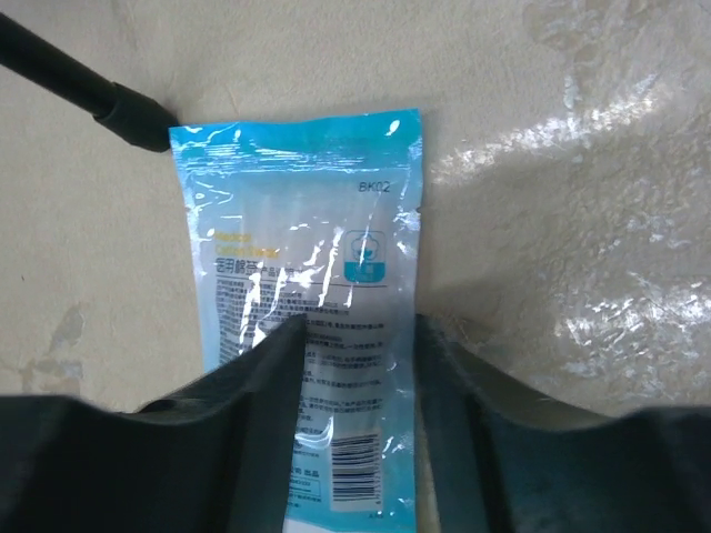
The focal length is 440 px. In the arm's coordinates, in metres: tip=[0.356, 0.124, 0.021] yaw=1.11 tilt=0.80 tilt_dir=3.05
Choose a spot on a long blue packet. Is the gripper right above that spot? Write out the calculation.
Long blue packet: at (300, 255)
Where the gripper would land: (360, 326)
Offset right in the picture ≈ -0.021 m
Offset up in the picture ≈ 0.023 m
Picture right, in the arm's axes = (cos(yaw), sin(yaw)) = (cos(1.11), sin(1.11)) = (0.445, 0.896)
Picture up, in the arm's axes = (-sin(yaw), cos(yaw)) = (-0.896, 0.445)
Move = offset right · picture right + offset up · picture up = -0.021 · (0.445, 0.896) + 0.023 · (-0.896, 0.445) = (-0.030, -0.009) m
New position = tip + move = (0.356, 0.124) + (-0.030, -0.009) = (0.326, 0.115) m
Length of the move = √((-0.030)² + (-0.009)²) = 0.031 m
Lined up (within 0.02 m)? 0.031 ≥ 0.02, so no
